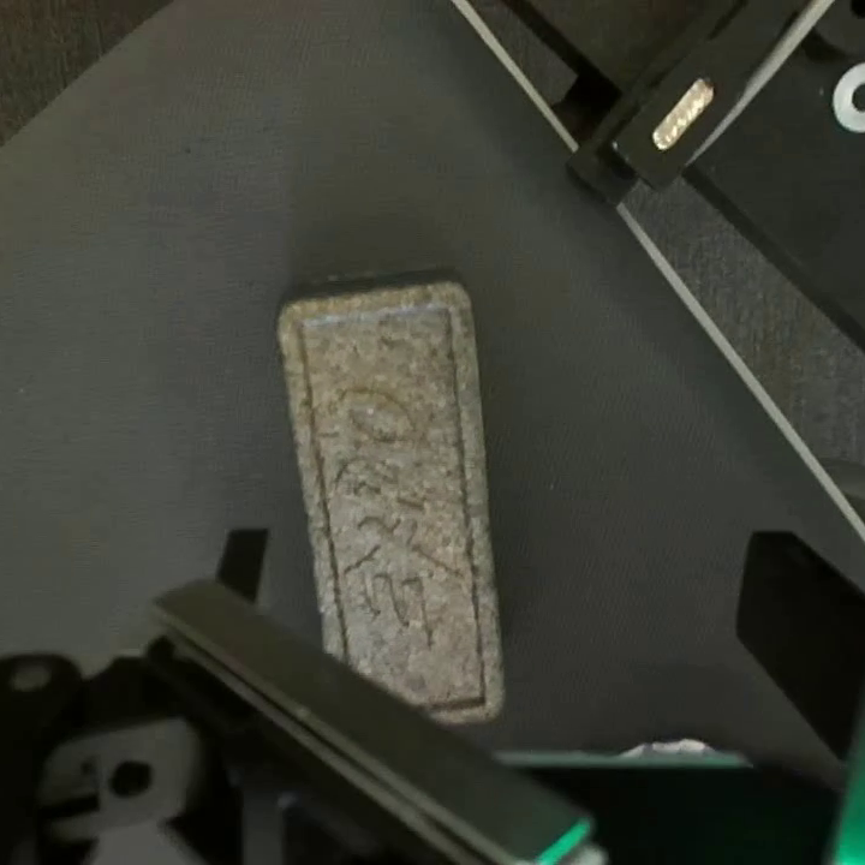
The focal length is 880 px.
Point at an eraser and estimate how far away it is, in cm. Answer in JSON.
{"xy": [394, 493], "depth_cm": 25.4}
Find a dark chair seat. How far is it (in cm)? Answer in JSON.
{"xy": [88, 362], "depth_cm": 26.6}
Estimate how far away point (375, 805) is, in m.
0.080
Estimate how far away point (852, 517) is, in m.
0.276
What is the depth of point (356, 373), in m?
0.244
